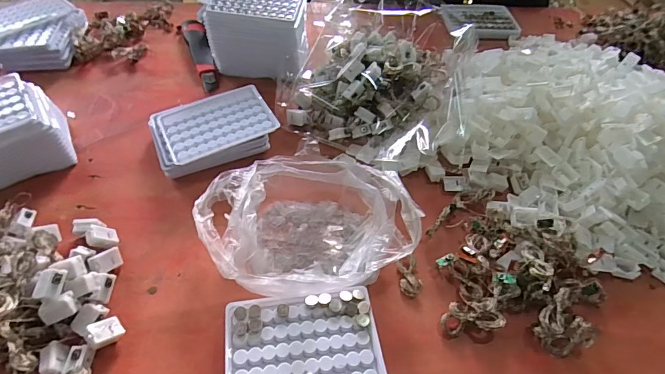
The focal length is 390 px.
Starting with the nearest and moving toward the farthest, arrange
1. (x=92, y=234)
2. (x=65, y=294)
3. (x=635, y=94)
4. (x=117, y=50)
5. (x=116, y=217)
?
(x=65, y=294) < (x=92, y=234) < (x=116, y=217) < (x=635, y=94) < (x=117, y=50)

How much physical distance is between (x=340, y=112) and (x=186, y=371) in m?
0.347

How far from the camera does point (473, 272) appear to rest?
393 mm

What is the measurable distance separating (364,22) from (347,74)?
2.94 inches

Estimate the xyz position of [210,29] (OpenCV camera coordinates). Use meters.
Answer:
(-0.171, -0.219, 0.544)

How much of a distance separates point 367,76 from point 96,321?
396 mm

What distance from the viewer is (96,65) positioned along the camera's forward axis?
1.978ft

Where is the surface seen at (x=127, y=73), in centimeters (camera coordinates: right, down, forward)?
(-30.9, -17.1, 58.9)

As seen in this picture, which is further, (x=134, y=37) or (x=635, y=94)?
(x=134, y=37)

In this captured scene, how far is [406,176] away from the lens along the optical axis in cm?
49.7

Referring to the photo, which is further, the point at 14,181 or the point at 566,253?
the point at 14,181

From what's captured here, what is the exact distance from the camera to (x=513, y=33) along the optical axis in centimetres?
70.1

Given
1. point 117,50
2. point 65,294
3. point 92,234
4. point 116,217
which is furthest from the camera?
point 117,50

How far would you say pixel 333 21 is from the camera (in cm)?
51.3

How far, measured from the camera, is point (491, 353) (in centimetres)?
36.5

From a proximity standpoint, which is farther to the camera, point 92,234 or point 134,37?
point 134,37

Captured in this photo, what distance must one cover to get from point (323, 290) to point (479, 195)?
225 millimetres

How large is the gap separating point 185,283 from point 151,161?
0.180 m

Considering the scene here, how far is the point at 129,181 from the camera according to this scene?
0.468 meters

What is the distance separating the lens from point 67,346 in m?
0.331

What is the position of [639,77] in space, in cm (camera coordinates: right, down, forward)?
(42.7, -15.3, 54.2)

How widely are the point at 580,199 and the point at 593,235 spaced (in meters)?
0.042

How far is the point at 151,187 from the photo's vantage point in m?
0.463
